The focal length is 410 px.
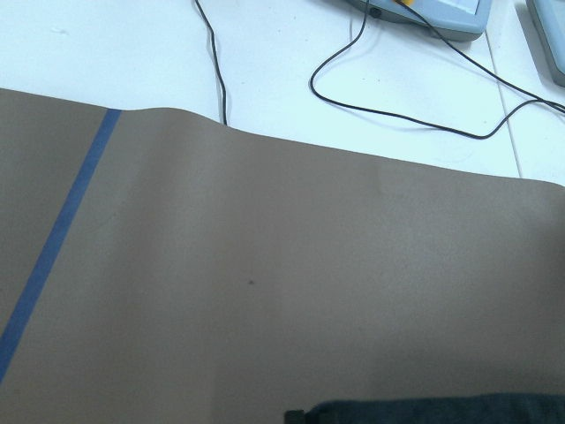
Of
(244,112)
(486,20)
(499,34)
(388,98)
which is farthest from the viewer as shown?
(499,34)

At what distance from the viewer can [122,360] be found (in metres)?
0.22

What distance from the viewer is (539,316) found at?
0.869 feet

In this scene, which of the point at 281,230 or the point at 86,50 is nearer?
the point at 281,230

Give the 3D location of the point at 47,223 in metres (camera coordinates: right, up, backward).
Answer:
(-0.145, -0.005, -0.252)

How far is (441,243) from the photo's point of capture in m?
0.28

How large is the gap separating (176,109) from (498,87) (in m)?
0.45

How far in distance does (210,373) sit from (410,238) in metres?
0.16

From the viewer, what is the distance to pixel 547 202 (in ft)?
1.03

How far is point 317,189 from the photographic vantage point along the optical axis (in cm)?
29.2

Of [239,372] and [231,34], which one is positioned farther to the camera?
[231,34]

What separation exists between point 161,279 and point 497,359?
0.21 m

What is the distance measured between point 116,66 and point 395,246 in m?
0.39

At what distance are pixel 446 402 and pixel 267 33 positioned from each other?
1.571 ft

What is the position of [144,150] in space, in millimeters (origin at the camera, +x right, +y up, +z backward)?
(-97, 45, -288)

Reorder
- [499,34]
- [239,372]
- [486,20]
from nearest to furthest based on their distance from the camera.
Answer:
[239,372], [486,20], [499,34]

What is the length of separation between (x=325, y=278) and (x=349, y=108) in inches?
11.49

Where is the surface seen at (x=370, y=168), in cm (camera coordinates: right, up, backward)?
(6.6, 3.5, -30.8)

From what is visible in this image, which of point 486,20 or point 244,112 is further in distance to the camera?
point 486,20

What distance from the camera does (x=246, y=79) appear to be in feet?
1.62

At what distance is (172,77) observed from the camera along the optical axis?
0.48 m

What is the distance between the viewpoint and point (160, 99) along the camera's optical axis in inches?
18.06

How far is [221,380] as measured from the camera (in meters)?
0.22
